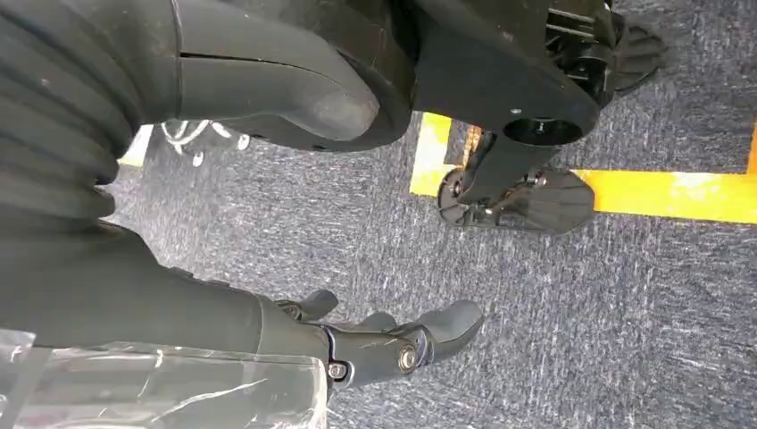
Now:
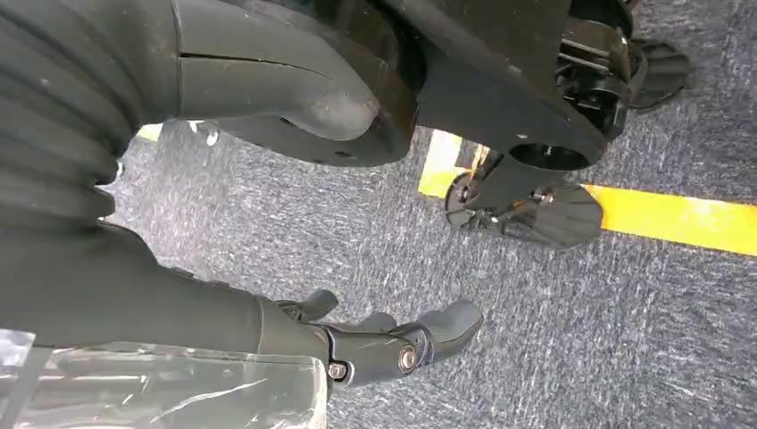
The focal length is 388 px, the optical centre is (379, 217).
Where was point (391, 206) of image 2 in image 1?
[384, 208]
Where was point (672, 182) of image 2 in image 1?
[658, 159]
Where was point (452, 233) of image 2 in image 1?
[447, 230]
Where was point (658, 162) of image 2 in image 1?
[642, 140]
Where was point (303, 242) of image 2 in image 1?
[299, 254]
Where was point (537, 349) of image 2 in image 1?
[543, 337]
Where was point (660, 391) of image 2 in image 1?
[668, 365]
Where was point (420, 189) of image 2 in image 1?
[412, 190]
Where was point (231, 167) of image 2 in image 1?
[220, 186]
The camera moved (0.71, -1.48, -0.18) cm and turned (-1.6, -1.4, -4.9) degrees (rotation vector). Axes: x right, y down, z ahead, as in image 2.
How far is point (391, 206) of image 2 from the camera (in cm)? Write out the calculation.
Same point in image 1: (384, 208)
Lens distortion: small
Corrected for the turn = (384, 208) rotated by (1.6, 1.4, 4.9) degrees = (395, 198)
Shift in y = 198 − 206 = -8 px, too small to triangulate
Estimated depth ≈ 81.4 cm
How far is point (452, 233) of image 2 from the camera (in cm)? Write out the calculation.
Same point in image 1: (447, 230)
Lens distortion: small
Corrected for the turn = (447, 230) rotated by (1.6, 1.4, 4.9) degrees = (456, 225)
Shift in y = 225 − 233 = -8 px, too small to triangulate
Estimated depth ≈ 72.4 cm
